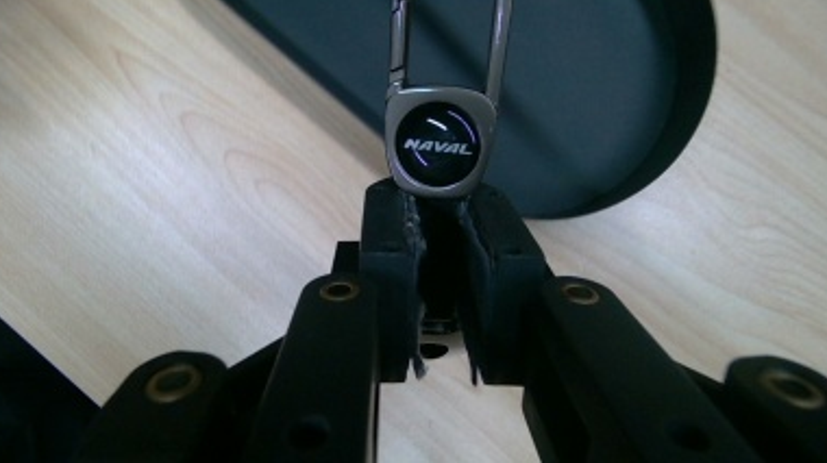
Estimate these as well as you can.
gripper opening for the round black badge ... 1.4 cm
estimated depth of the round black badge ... 8.0 cm
